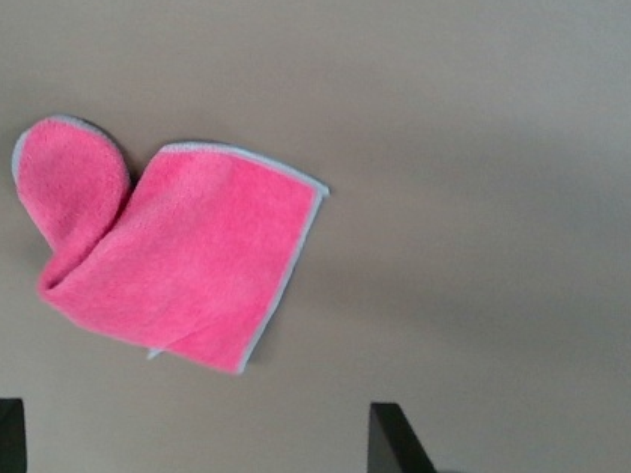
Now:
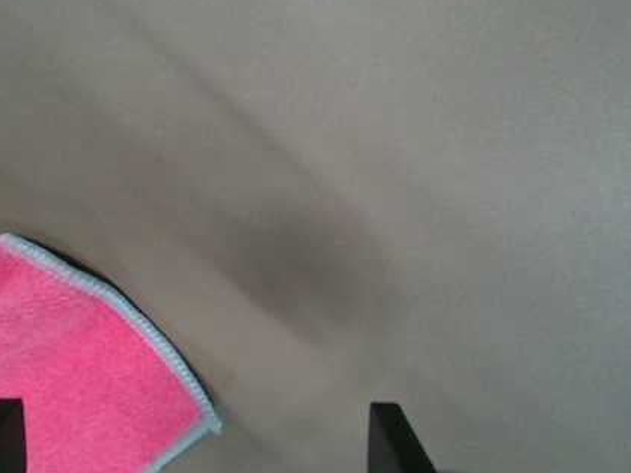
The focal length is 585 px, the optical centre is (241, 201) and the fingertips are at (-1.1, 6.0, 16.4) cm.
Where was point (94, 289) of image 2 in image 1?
[227, 151]
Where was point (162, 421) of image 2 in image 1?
[295, 209]
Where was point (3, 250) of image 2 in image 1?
[169, 153]
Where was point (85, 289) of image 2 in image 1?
[223, 153]
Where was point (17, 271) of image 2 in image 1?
[182, 161]
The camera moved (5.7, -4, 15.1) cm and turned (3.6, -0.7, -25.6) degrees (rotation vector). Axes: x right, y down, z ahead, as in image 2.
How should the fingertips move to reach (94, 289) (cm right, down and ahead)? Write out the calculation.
Same point in image 1: (227, 151)
Lens distortion: small
With the camera's turn undone = (227, 151) rotated by (-3.6, 0.7, 25.6) degrees = (249, 187)
Shift in x = 249 − 94 = 155 px
Pixels from centre = 249 − 241 = 8 px
Depth = (focal length × move right − pixels from centre × move ahead) / shift = (585 × 5.7 − 8 × 15.1) / 155 = (3334.5 − 120.8) / 155 = 3213.7 / 155 = 20.7 cm
Right of the camera = (x − centre x) × depth / focal length = (94 − 241) × 20.7 / 585 = -5.2 cm
Down from the camera = (y − centre y) × depth / focal length = (289 − 201) × 20.7 / 585 = 3.1 cm
From the fingertips = (right, down, depth) − fingertips = (-5.2, 3.1, 20.7) − (-1.1, 6.0, 16.4) = (-4.1, -2.9, 4.3) cm
Between the fingers? no
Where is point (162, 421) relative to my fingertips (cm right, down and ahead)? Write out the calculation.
Same point in image 1: (295, 209)
Lens distortion: small
With the camera's turn undone = (295, 209) rotated by (-3.6, 0.7, 25.6) degrees = (285, 269)
Shift in y = 269 − 421 = -152 px
Pixels from centre = 269 − 201 = 68 px
Depth = (focal length × move down − pixels from centre × move ahead) / shift = (585 × (-4) − 68 × 15.1) / (-152) = (-2340 − 1026.8) / (-152) = -3366.8 / (-152) = 22.2 cm
Right of the camera = (x − centre x) × depth / focal length = (162 − 241) × 22.2 / 585 = -3.0 cm
Down from the camera = (y − centre y) × depth / focal length = (421 − 201) × 22.2 / 585 = 8.3 cm
From the fingertips = (right, down, depth) − fingertips = (-3.0, 8.3, 22.2) − (-1.1, 6.0, 16.4) = (-1.9, 2.3, 5.8) cm
Between the fingers? no
